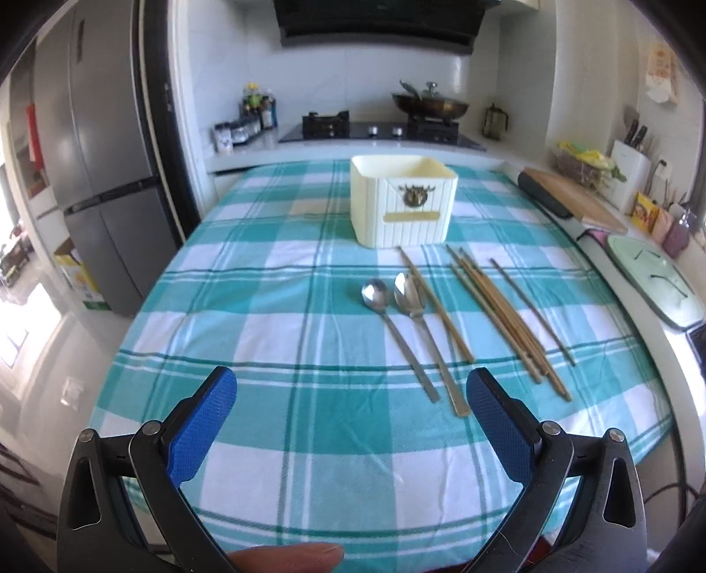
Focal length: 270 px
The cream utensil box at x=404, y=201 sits 39.0 centimetres from the camera.
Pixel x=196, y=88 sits 60.1 centimetres from the camera.
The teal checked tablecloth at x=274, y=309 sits 35.0 centimetres from the camera.
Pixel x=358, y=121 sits 113.5 centimetres from the camera.
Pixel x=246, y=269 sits 41.2 centimetres from the camera.
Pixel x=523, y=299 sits 36.0 centimetres from the camera.
